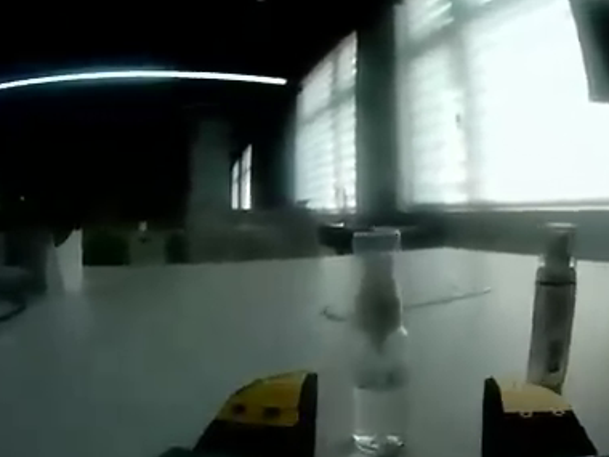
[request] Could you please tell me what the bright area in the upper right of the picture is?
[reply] It is a large window with daylight coming through it.
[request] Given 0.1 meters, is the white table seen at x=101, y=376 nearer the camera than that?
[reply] no
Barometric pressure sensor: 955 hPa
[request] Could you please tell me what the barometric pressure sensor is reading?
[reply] The barometric pressure sensor is reading 955 hPa.
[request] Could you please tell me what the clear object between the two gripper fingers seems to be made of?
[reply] Clear glass or plastic
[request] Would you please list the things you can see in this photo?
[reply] I can see a clear bottle-like container, a slim upright container, two yellow and black gripper fingers, a pale tabletop, windows and a long strip of light.
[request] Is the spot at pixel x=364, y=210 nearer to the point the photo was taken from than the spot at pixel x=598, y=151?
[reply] no
